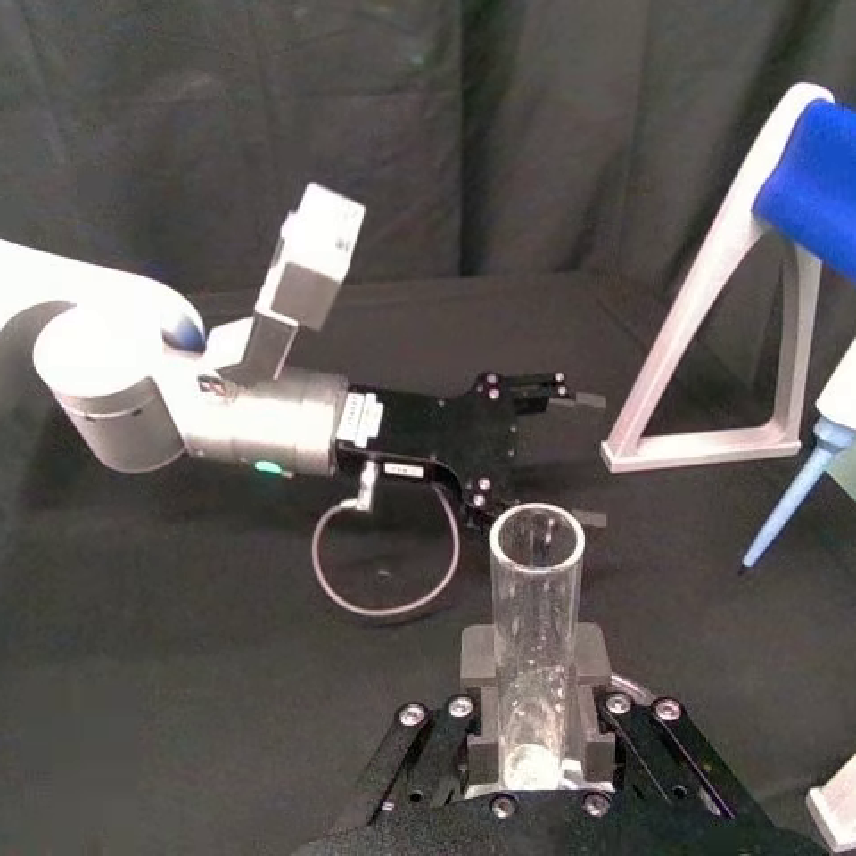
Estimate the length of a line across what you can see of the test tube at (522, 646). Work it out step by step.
Real span ≈ 1.6 cm
Endpoints: (494, 646), (573, 646)
Span in pixels = 573 - 494 = 79 px
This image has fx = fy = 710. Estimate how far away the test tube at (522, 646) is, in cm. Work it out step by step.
Depth = focal length · real span / span in pixels = 710 · 1.6 / 79 = 14.4 cm
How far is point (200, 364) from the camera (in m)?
0.350
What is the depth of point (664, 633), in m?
0.428
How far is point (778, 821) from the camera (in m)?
0.340
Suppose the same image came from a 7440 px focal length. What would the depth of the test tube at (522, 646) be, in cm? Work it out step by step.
Depth = focal length · real span / span in pixels = 7440 · 1.6 / 79 = 150.7 cm
